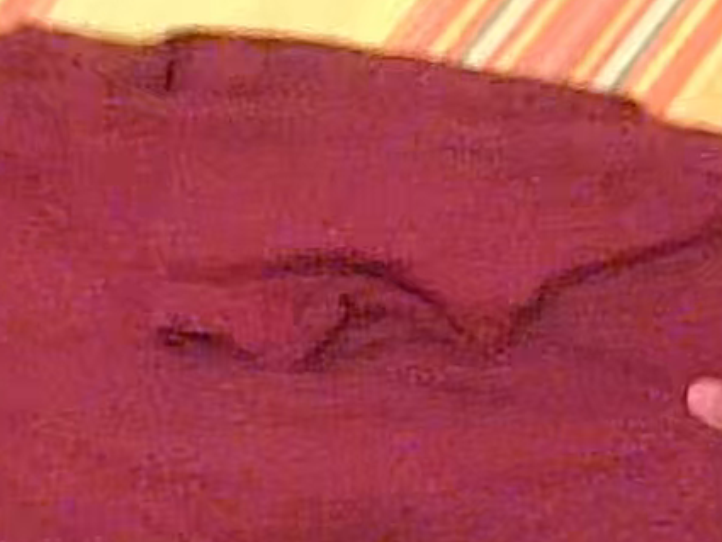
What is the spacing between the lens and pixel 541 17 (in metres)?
0.515

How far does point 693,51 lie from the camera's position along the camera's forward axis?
20.71 inches

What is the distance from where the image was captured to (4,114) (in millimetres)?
471

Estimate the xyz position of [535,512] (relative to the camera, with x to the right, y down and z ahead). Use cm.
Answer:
(7.1, 9.8, 47.9)

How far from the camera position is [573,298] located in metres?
0.485

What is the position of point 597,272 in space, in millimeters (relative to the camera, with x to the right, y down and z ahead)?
(96, 1, 485)

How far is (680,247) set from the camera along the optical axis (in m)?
0.486

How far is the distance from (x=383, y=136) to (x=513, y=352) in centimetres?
10.2

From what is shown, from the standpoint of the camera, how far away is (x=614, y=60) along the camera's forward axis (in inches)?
20.41

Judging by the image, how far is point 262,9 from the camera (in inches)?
19.97

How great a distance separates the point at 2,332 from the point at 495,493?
20.6cm

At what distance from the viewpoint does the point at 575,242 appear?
0.486 metres

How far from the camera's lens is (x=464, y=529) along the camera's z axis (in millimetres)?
477

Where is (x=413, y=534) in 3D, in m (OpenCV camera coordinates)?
(0.021, 0.107, 0.476)
